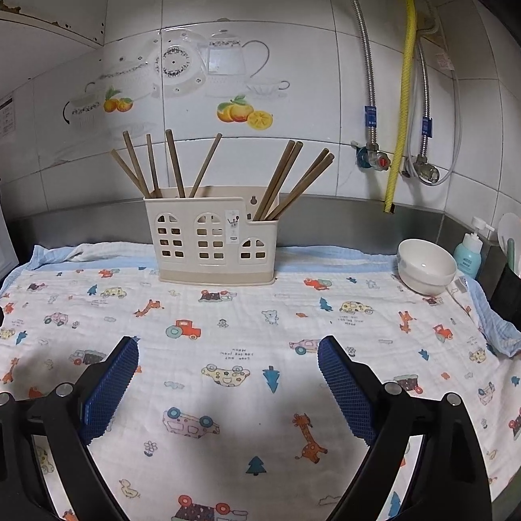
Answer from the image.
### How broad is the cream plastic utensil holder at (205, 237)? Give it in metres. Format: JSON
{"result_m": 0.187}

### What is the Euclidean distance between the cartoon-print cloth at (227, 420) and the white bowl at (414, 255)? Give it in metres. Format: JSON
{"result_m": 0.439}

